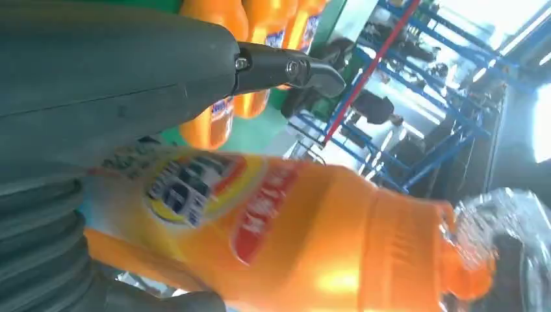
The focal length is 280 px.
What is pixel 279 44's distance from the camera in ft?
1.438
